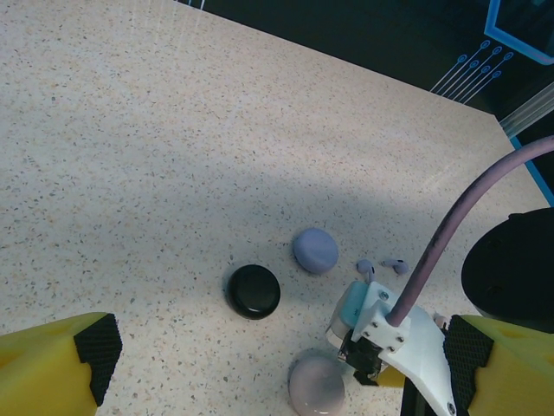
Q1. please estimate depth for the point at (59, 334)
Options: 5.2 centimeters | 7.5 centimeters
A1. 7.5 centimeters

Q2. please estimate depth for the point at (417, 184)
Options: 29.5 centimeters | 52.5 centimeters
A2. 52.5 centimeters

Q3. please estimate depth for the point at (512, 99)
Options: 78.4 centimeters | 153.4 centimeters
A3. 78.4 centimeters

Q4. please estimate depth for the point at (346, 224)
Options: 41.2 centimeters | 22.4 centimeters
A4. 41.2 centimeters

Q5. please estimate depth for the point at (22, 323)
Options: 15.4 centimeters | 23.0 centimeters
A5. 23.0 centimeters

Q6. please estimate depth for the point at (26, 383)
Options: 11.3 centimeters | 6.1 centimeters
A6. 6.1 centimeters

